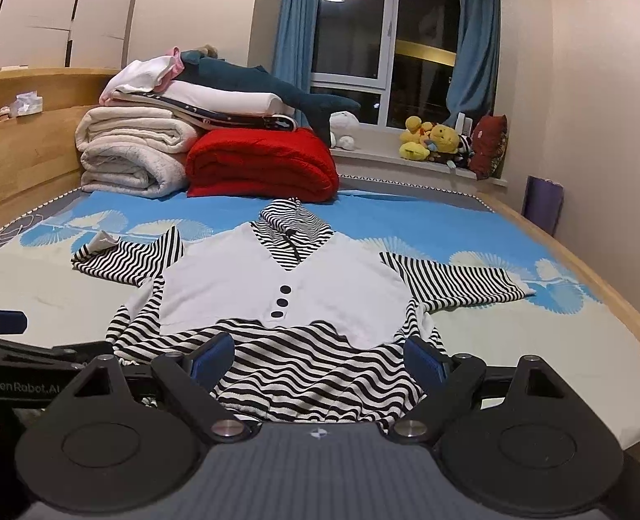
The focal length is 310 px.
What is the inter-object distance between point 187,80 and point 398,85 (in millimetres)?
1651

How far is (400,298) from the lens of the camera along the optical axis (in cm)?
57.4

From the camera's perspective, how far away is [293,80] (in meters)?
1.877

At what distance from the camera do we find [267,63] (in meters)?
1.734

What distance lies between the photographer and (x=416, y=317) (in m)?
0.512

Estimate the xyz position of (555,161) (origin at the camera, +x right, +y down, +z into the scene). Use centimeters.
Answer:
(123.9, -52.4, 124.5)

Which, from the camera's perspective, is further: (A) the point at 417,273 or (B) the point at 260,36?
(B) the point at 260,36

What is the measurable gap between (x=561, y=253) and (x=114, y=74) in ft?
7.205

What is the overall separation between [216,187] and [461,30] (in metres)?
2.126

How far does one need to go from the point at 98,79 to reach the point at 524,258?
202.3 cm

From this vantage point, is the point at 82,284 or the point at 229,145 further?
the point at 229,145

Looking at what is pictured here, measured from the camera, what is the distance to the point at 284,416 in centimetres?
32.1

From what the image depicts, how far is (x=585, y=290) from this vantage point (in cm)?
67.1

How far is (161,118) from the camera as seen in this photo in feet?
3.407

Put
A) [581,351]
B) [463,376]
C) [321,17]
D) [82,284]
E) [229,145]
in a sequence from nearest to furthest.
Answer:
[463,376] < [581,351] < [82,284] < [229,145] < [321,17]

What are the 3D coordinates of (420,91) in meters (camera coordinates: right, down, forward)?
(0.783, -1.316, 2.106)

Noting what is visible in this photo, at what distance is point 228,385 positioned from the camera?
35.5 cm

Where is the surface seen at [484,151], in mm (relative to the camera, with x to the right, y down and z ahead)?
(886, -591, 1457)

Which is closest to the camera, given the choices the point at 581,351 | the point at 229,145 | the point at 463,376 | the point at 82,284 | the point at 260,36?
the point at 463,376

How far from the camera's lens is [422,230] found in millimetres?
965

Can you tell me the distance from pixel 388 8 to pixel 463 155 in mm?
1432

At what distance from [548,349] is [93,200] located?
1480 mm

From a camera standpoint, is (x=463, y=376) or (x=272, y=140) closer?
(x=463, y=376)
